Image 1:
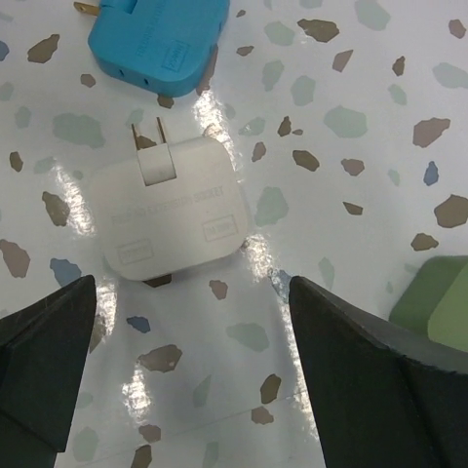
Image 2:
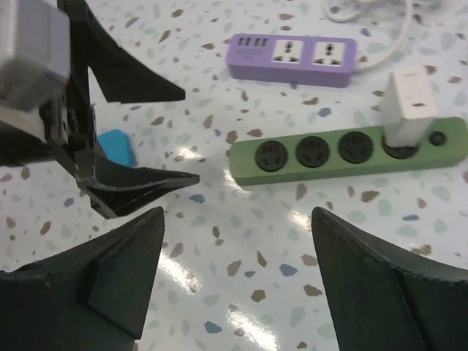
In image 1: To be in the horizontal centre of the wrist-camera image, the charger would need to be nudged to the right.
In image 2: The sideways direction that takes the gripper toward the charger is right.
